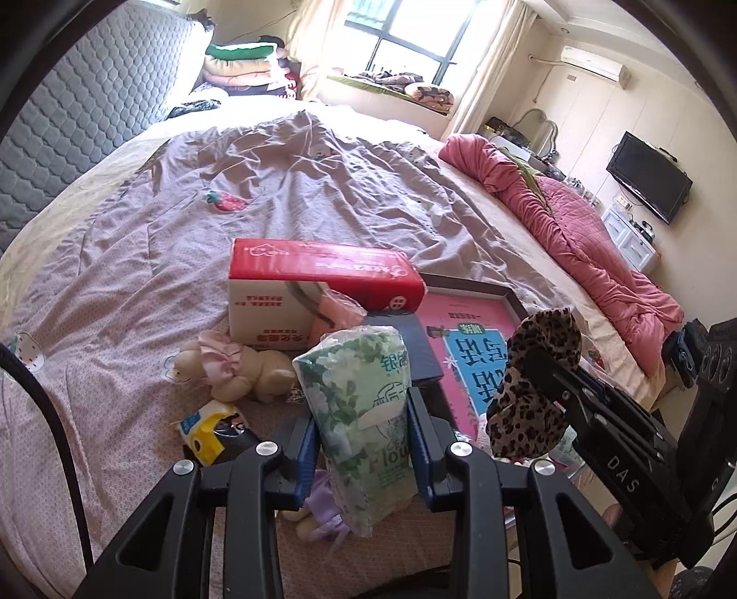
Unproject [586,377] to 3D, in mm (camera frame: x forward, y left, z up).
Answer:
(140, -144, -36)

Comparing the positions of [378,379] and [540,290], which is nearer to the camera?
[378,379]

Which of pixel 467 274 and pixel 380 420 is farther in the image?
pixel 467 274

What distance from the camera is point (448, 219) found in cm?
54.3

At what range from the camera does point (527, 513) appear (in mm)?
54

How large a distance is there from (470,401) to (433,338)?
8.5 centimetres

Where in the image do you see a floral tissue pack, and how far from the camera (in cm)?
[364,410], 9.6 cm

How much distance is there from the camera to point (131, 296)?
22.4 centimetres

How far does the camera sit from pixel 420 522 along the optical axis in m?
0.190

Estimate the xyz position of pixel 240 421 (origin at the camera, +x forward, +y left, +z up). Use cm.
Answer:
(18.4, 9.2, -7.2)

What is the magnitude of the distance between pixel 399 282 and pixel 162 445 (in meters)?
0.243

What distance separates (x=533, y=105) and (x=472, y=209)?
10.181 ft

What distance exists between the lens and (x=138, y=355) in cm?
19.5

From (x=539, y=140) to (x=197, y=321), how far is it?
4022mm

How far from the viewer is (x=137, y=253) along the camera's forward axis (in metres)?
0.259

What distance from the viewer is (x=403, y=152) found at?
74.8 cm

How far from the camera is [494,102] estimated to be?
2.234 metres

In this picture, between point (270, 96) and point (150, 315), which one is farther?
point (270, 96)

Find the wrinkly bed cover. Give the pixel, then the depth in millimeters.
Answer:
[323,184], 486 millimeters
